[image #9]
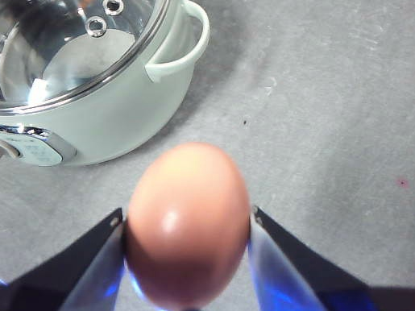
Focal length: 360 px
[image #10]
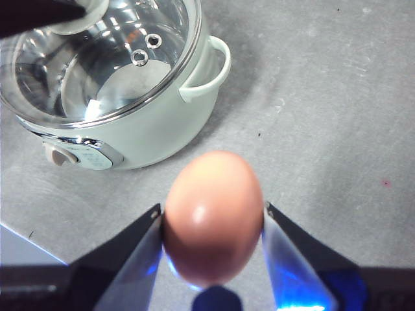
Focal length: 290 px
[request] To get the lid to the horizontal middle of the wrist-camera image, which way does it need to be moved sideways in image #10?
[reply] right
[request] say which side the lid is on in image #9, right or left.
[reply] left
